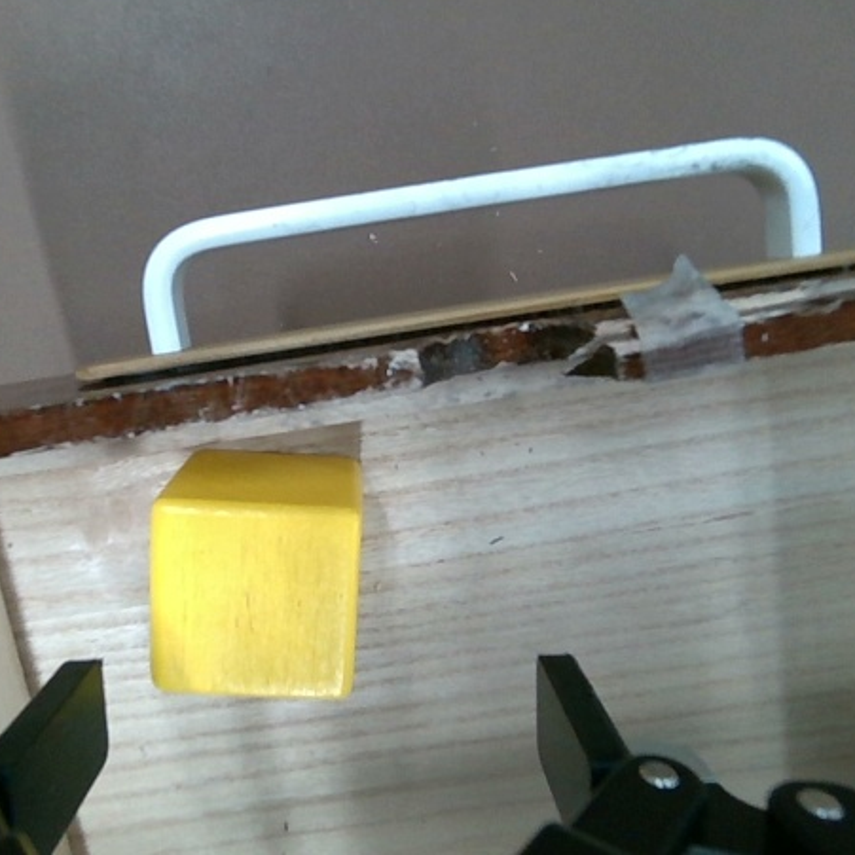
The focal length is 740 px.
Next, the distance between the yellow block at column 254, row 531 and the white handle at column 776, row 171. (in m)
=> My estimate is 0.147 m.
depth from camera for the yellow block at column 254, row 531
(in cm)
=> 15.7 cm, roughly.
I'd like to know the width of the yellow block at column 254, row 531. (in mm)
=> About 44 mm across.
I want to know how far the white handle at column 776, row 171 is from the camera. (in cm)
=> Close to 17.3 cm.
